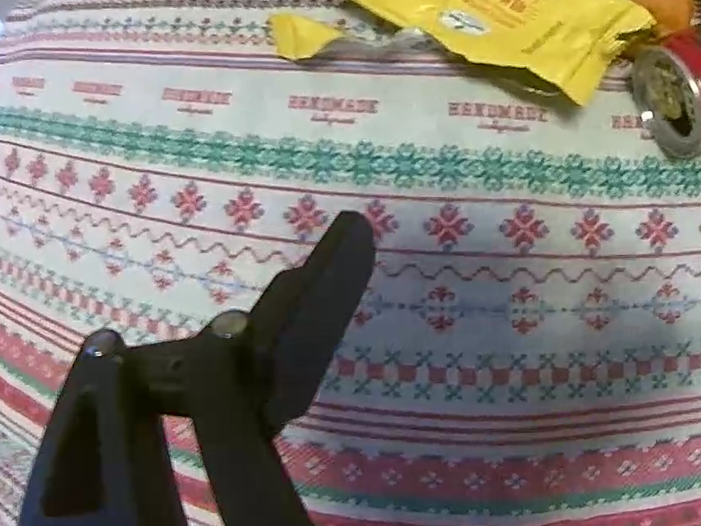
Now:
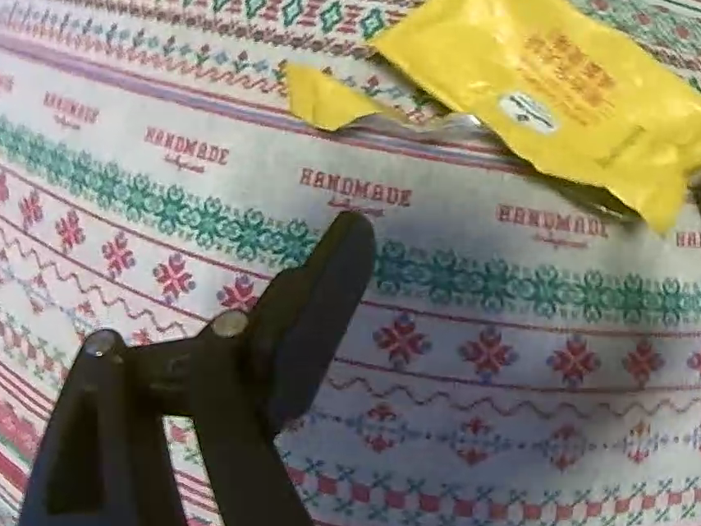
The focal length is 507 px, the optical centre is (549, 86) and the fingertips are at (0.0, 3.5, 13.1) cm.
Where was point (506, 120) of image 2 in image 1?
[445, 30]
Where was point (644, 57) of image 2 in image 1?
out of view
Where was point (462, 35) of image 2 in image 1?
out of view
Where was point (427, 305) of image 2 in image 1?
[394, 190]
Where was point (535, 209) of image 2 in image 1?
[480, 102]
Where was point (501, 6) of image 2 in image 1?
out of view
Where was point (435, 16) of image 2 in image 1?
out of view
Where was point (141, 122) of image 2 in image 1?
[158, 86]
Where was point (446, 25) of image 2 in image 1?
out of view
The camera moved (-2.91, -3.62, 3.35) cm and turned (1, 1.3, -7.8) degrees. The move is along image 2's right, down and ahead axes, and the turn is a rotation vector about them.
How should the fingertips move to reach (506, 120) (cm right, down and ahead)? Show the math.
In image 1: (445, 30)
Lens distortion: small
Corrected for the turn = (445, 30) rotated by (-1, -1.3, 7.8) degrees = (441, 24)
Shift in y = 24 - 120 = -96 px
Pixels from centre = 24 - 86 = -62 px
Depth = (focal length · move down - pixels from centre · move ahead) / shift = (507 · (-3.62) - (-62) · 3.35) / (-96) = (-1835.34 - (-207.7)) / (-96) = -1627.64 / (-96) = 17.0 cm
Right of the camera = (x - centre x) · depth / focal length = (506 - 549) · 17.0 / 507 = -1.4 cm
Down from the camera = (y - centre y) · depth / focal length = (120 - 86) · 17.0 / 507 = 1.1 cm
From the fingertips = (right, down, depth) - fingertips = (-1.4, 1.1, 17.0) - (0.0, 3.5, 13.1) = (-1.4, -2.4, 3.9) cm
Between the fingers? no
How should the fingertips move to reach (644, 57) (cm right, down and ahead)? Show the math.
In image 1: out of view, so can't triangulate
Depth by eye ≈ 18.2 cm
Right of the camera = (x - centre x) · depth / focal length = (644 - 549) · 18.2 / 507 = 3.4 cm
Down from the camera = (y - centre y) · depth / focal length = (57 - 86) · 18.2 / 507 = -1.0 cm
From the fingertips = (right, down, depth) - fingertips = (3.4, -1.0, 18.2) - (0.0, 3.5, 13.1) = (3.4, -4.5, 5.1) cm
Between the fingers? no
